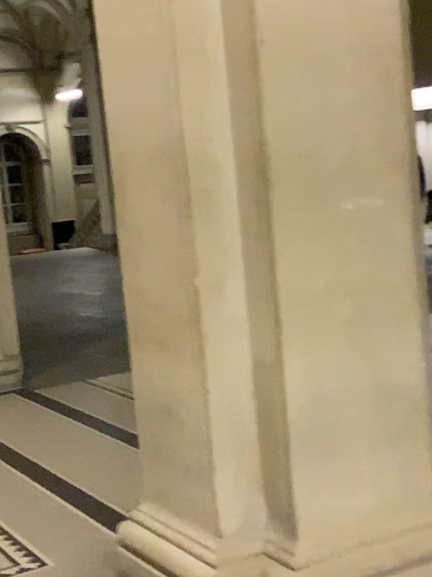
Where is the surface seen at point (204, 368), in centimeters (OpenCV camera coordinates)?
(-3, 24, 320)

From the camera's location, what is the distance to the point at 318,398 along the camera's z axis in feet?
10.4

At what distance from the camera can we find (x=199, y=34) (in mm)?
3089

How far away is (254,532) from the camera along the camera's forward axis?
327 centimetres

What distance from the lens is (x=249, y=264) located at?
3.16 m

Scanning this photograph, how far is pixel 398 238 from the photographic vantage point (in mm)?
3273

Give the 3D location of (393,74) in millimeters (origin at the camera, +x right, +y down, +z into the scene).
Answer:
(552, -665, 3248)

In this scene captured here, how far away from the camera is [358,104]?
317 cm

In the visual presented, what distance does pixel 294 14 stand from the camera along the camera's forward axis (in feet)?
9.99

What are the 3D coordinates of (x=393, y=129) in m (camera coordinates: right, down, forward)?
(0.55, -0.50, 3.26)

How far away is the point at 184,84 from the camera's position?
313 centimetres

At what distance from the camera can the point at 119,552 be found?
3930mm
